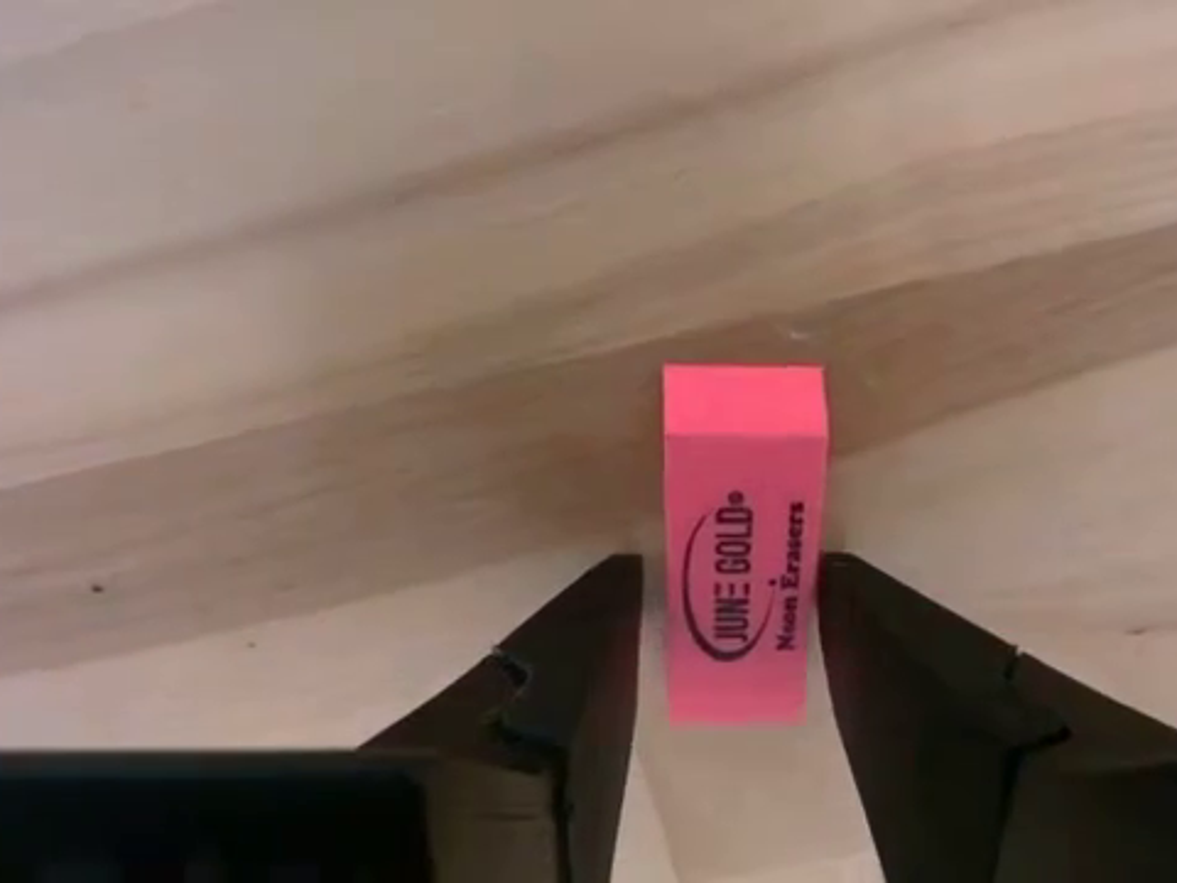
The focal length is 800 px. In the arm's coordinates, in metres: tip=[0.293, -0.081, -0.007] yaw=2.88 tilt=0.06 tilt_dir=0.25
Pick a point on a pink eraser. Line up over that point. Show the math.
Pink eraser: at (741, 545)
Spot straight below the gripper: (740, 581)
Gap right in the image ≈ 0.000 m
Gap up in the image ≈ 0.009 m
Image right, in the arm's axes = (cos(yaw), sin(yaw)) = (cos(2.88), sin(2.88)) = (-0.966, 0.259)
Image up, in the arm's axes = (-sin(yaw), cos(yaw)) = (-0.259, -0.966)
Move = gap right * image right + gap up * image up = 0.000 * (-0.966, 0.259) + 0.009 * (-0.259, -0.966) = (-0.002, -0.009) m
New position = tip + move = (0.293, -0.081) + (-0.002, -0.009) = (0.291, -0.090) m
Distance to move = sqrt((-0.002)^2 + (-0.009)^2) = 0.009 m
Lined up before moving (within 0.02 m)? 0.009 < 0.02, so yes
